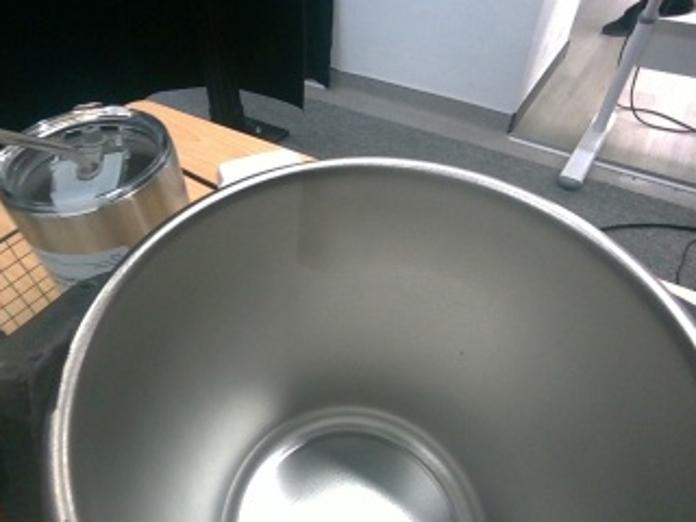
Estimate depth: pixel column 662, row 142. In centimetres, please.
Roughly 172.5 cm.
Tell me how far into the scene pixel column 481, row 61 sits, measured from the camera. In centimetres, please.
Roughly 169.4 cm.
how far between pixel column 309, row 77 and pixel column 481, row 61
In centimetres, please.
Roughly 71.1 cm.
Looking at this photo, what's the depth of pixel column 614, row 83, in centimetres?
Roughly 156.2 cm.
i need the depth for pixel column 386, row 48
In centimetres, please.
Roughly 183.7 cm.
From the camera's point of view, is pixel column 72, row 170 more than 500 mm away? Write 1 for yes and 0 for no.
0
